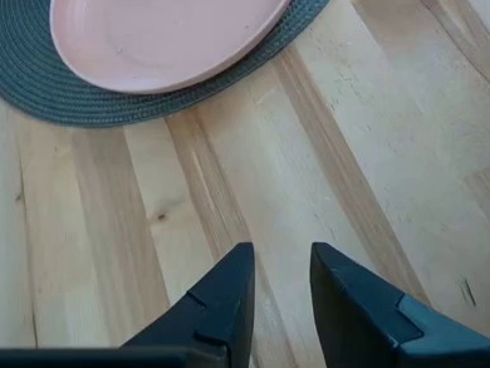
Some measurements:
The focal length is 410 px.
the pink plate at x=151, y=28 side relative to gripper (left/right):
left
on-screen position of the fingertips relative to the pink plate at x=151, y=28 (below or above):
below
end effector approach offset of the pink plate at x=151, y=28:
218 mm
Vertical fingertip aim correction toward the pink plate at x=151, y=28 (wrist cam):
up
